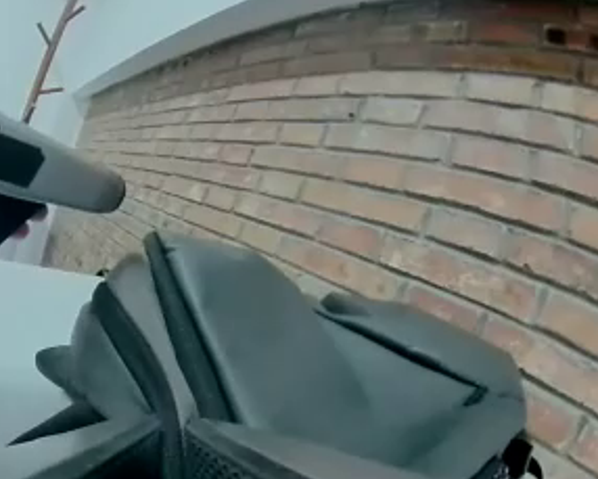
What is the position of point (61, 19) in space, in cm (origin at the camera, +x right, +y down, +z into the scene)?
(-74.5, -81.5, 78.8)

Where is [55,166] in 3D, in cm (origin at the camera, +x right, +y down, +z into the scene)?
(-10.4, -3.6, 11.1)

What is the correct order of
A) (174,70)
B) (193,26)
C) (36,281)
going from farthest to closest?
(174,70)
(193,26)
(36,281)

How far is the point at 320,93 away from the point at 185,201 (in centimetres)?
46.7

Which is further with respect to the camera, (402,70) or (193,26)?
(193,26)

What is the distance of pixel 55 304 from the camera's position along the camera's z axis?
1.013ft

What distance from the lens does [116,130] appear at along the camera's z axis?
1.349 metres

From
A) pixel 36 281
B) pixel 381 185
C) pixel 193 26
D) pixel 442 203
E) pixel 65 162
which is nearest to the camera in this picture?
pixel 65 162

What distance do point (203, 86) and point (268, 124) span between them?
1.235 ft

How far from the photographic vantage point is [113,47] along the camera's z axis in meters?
1.270

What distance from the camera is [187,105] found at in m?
1.001

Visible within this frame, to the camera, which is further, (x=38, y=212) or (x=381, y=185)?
(x=381, y=185)

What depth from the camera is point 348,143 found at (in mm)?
631

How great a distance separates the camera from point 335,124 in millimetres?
656

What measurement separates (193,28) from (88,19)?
5.664 ft

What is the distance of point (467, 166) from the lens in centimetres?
50.6

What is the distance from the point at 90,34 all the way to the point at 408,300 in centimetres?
256.0

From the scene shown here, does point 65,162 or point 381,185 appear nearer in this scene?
point 65,162

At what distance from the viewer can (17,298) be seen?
0.919 feet

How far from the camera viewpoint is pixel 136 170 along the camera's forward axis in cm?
110.9

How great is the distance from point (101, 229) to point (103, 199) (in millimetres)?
1300

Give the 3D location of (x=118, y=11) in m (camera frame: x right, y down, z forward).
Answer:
(-0.911, -1.358, 1.422)

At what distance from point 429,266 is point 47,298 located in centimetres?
55.1
